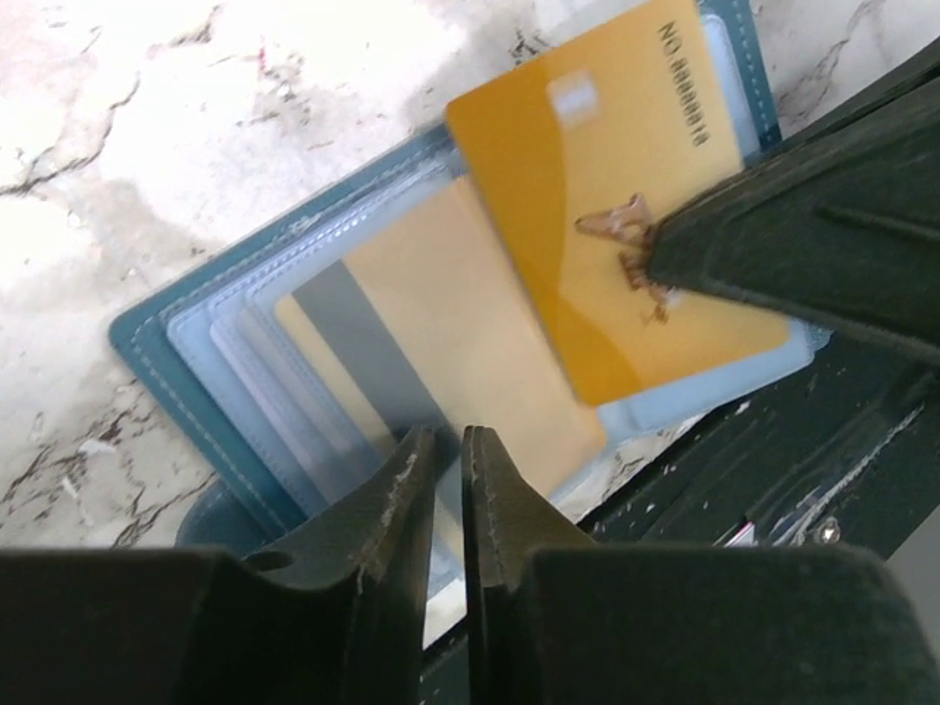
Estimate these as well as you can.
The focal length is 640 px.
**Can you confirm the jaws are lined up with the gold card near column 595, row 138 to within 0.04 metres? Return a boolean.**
false

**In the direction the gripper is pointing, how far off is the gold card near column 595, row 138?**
It's 1.6 inches.

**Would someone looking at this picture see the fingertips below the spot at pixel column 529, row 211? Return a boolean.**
True.

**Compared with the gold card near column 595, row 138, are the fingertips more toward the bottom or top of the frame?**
The fingertips are nearer the bottom of the frame than the gold card near column 595, row 138.

